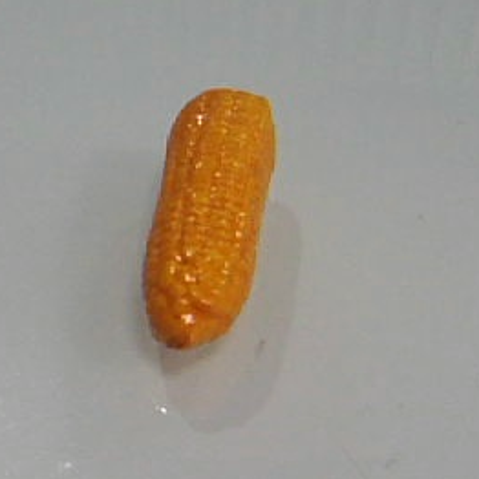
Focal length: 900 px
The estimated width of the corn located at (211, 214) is 3.9 cm.
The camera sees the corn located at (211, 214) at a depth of 31.2 cm.
